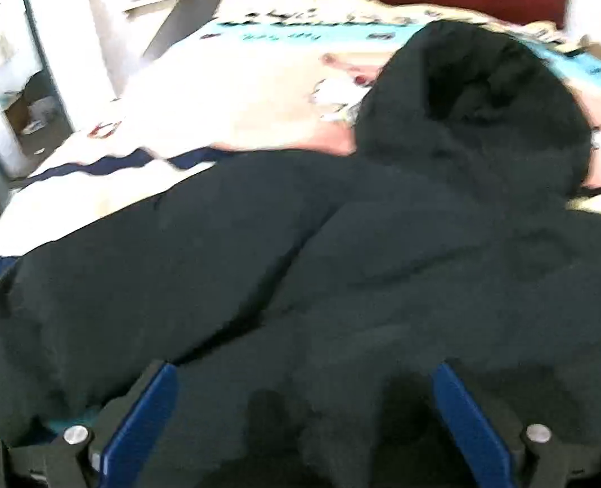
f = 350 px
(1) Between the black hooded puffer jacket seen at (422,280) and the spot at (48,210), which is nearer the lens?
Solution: It looks like the black hooded puffer jacket seen at (422,280) is nearer.
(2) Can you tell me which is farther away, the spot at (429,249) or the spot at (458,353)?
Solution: Looks like the spot at (429,249).
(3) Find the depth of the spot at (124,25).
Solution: Close to 962 mm.
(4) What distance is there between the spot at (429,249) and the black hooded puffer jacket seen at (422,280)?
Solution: Looks like 26 mm.
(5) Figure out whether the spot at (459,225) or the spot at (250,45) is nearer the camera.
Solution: Pretty sure it's the spot at (459,225).
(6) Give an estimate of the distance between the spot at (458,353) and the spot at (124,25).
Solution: Somewhere around 1389 mm.
